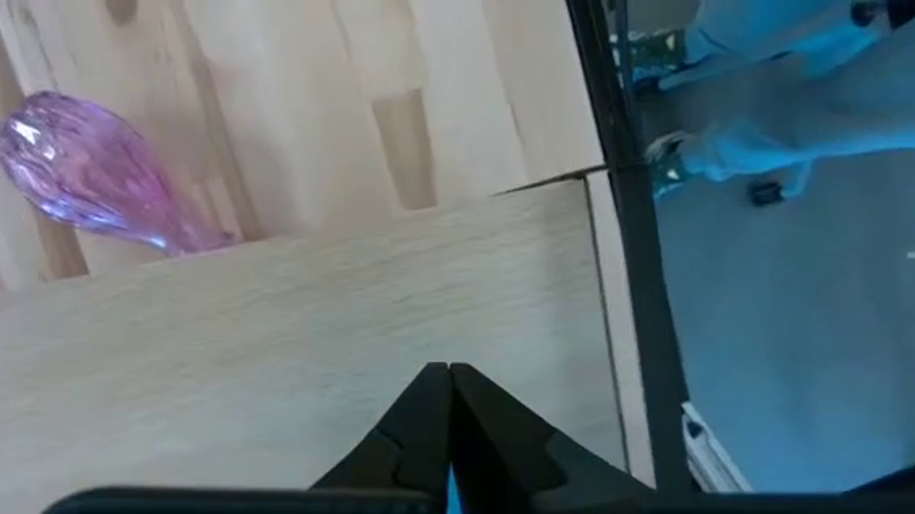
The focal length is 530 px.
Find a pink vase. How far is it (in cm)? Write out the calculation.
Location: (73, 154)
Edge pixels: (76, 225), (150, 151)
Span in pixels = sqrt((150 - 76)^2 + (225 - 151)^2) = 105 px
Physical span: about 5.1 cm
Depth = focal length * physical span / span in pixels = 530 * 5.1 / 105 = 25.7 cm
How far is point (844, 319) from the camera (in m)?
1.206
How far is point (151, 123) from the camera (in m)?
0.293
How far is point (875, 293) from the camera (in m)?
1.209
